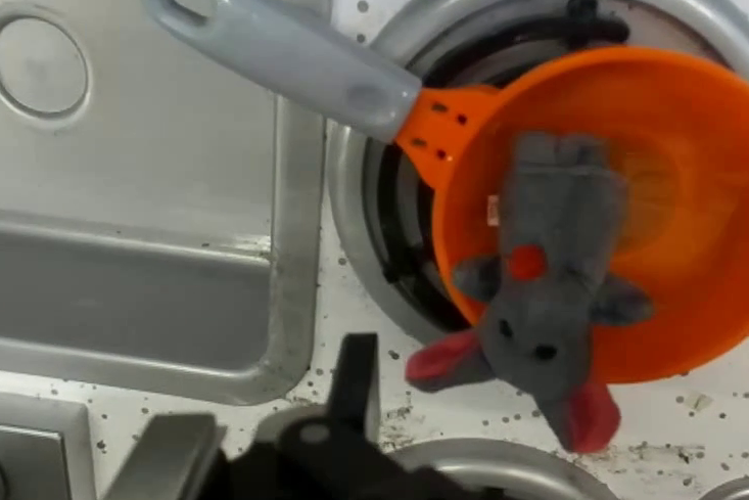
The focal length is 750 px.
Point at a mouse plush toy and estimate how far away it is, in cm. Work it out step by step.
Pixel: (580, 290)
Edge pixels: (516, 386), (606, 165)
Span in pixels = sqrt((606 - 516)^2 + (386 - 165)^2) = 239 px
True span ≈ 5.8 cm
Depth = focal length * true span / span in pixels = 750 * 5.8 / 239 = 18.2 cm
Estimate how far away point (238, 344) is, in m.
0.268
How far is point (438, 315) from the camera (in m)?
0.236
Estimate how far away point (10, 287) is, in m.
0.283
